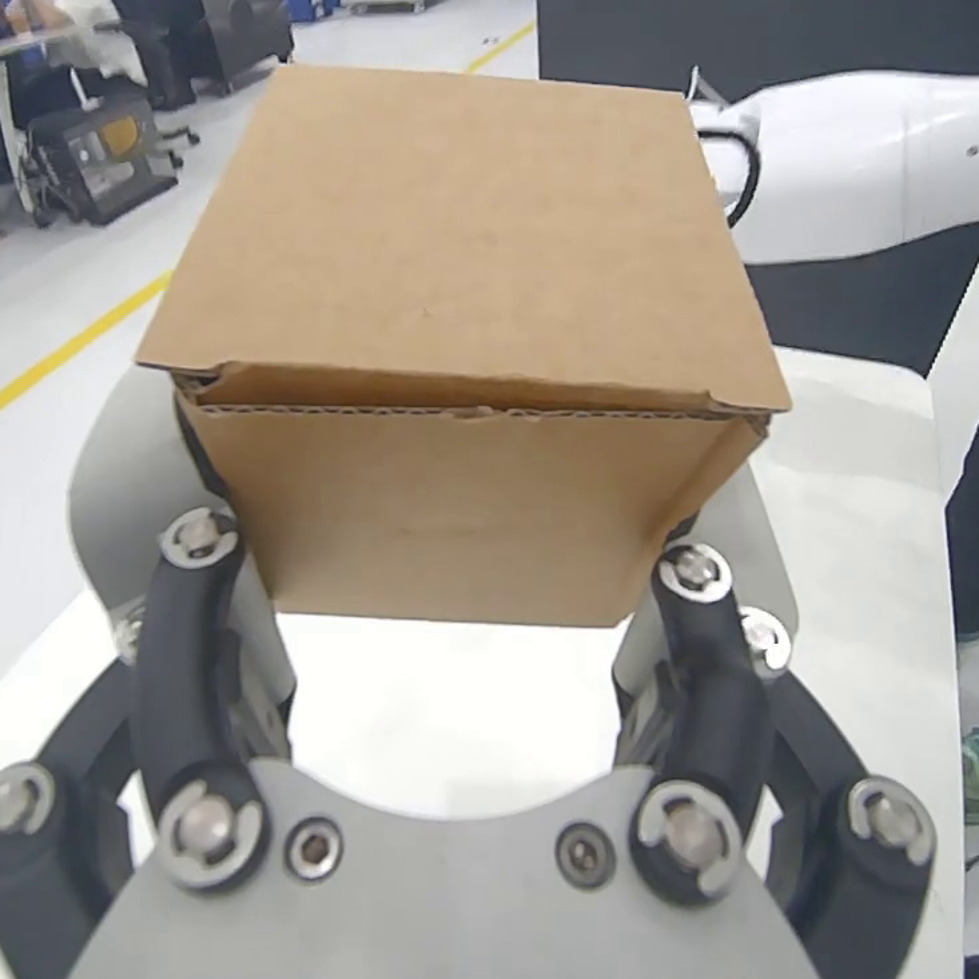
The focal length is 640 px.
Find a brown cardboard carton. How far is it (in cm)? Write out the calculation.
Position in the image: (465, 346)
Edges: (149, 330), (777, 365)
Apparent size = √((777 − 149)² + (365 − 330)²) = 629 px
Physical size ≈ 8.1 cm
Distance = focal length × physical size / apparent size = 640 × 8.1 / 629 = 8.2 cm
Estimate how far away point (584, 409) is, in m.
0.08
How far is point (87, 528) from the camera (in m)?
0.09
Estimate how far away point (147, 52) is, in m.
3.14
